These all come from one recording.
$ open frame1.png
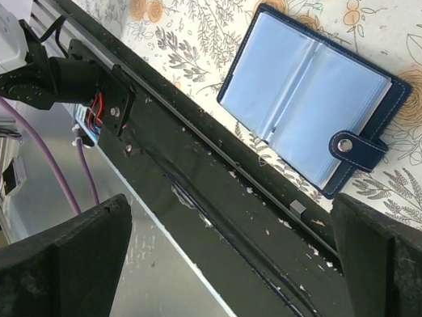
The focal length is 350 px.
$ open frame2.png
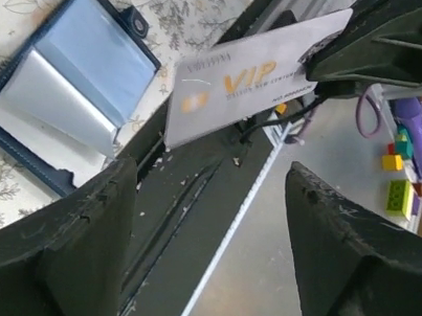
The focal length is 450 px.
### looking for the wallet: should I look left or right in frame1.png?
right

